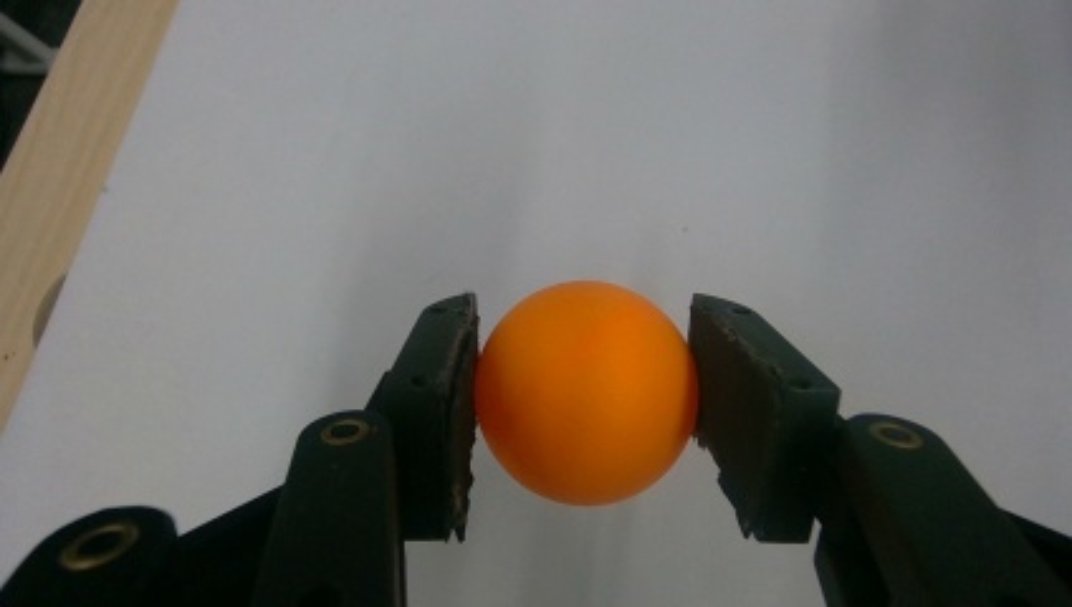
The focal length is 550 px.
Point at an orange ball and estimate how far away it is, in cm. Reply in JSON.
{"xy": [585, 373], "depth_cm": 7.8}
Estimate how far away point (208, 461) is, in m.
0.201
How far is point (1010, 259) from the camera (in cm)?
16.6
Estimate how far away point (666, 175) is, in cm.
19.8
